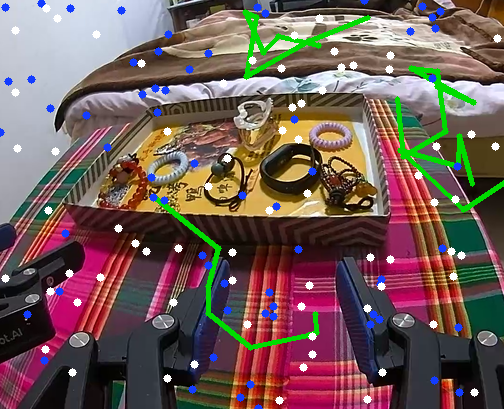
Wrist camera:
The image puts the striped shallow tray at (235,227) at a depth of 0.226 meters.
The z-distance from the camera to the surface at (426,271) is 0.185 meters.
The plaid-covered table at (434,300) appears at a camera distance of 0.167 meters.
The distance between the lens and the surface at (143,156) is 0.375 meters.
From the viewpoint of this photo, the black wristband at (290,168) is 0.298 meters away.
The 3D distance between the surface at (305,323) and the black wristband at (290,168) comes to 0.166 meters.
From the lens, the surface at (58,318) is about 0.205 meters away.
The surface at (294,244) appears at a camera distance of 0.228 meters.
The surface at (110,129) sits 0.491 meters from the camera.
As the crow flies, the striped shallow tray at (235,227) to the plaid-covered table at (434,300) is 0.159 meters.
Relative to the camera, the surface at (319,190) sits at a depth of 0.268 meters.
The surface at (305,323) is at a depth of 0.180 meters.
